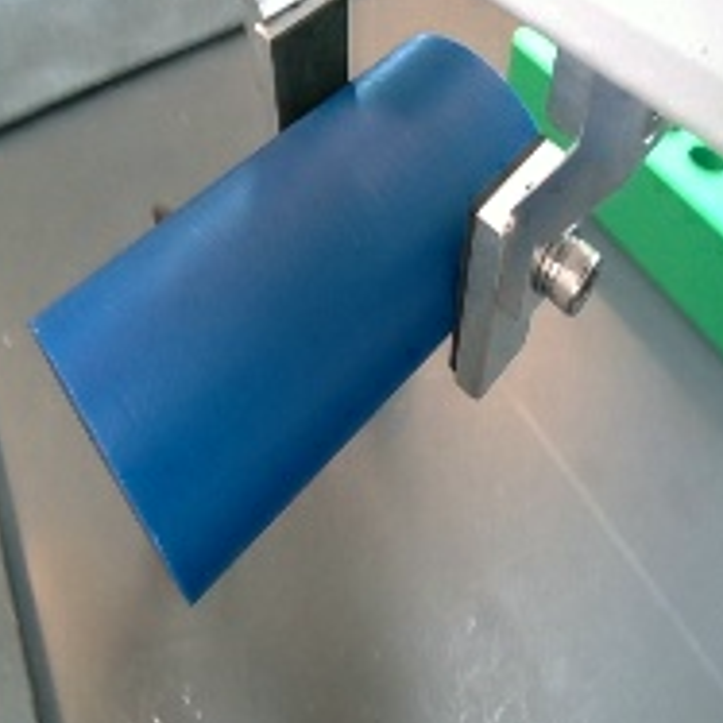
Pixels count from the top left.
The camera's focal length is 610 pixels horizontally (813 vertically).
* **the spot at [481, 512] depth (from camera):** 11.4 inches.
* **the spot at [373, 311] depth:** 4.4 inches.
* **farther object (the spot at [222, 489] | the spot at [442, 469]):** The spot at [442, 469].
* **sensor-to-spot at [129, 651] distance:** 10.4 inches.
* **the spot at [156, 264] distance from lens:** 4.3 inches.
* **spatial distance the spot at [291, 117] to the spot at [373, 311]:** 1.9 inches.
